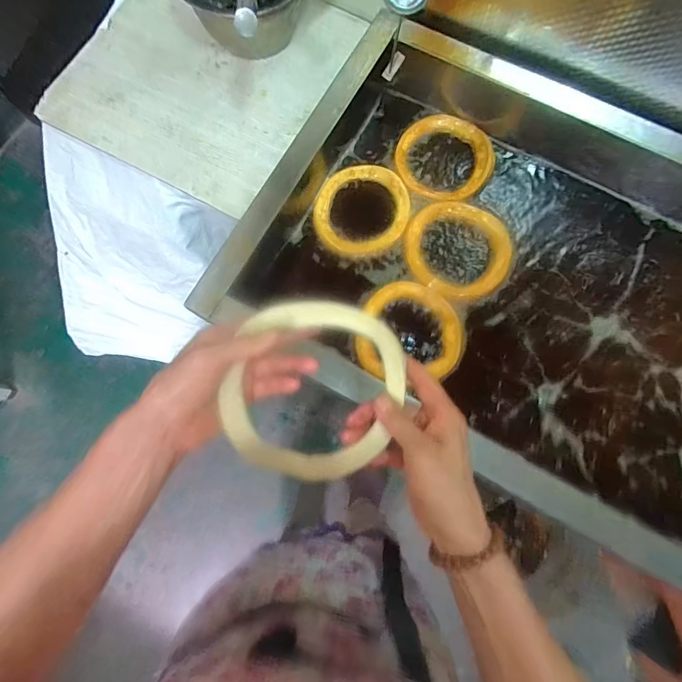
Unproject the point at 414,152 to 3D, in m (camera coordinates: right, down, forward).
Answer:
(0.126, -0.323, 0.720)

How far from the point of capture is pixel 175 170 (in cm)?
66.5

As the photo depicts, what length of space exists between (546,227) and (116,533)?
0.708 metres

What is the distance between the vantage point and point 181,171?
0.664 m

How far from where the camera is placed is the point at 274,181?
24.18 inches

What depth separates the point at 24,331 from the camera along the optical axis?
1347mm

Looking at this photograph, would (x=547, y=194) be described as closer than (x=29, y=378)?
Yes

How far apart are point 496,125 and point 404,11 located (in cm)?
31.0

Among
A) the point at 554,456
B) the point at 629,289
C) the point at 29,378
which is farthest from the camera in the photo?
the point at 29,378

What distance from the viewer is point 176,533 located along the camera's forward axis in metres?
1.183

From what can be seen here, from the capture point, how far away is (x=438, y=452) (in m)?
0.307

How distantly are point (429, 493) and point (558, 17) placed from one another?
0.736 m

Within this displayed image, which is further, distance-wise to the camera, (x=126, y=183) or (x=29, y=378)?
(x=29, y=378)

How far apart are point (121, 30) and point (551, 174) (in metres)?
0.794

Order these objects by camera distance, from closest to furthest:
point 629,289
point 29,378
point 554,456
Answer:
point 554,456 < point 629,289 < point 29,378

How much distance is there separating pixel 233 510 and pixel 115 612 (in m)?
0.367

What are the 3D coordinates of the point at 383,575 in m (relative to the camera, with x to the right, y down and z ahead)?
(0.059, 0.324, 0.582)

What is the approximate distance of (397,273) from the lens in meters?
0.661

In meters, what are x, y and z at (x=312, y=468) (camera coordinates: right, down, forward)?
(-0.023, 0.106, 0.348)

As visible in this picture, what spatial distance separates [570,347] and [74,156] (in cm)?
85.9

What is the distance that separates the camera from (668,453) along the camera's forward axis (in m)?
0.581

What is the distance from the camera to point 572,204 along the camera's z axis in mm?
700
